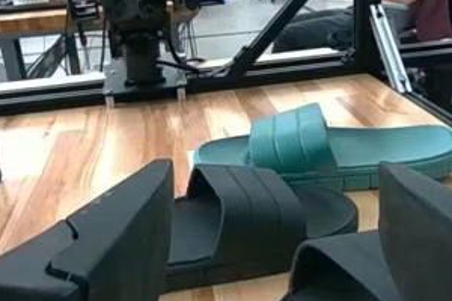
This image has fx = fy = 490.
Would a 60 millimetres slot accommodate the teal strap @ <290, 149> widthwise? No
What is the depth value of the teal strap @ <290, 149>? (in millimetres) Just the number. 462
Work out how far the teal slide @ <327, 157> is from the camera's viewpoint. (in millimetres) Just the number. 458
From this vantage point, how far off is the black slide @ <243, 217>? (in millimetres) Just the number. 360
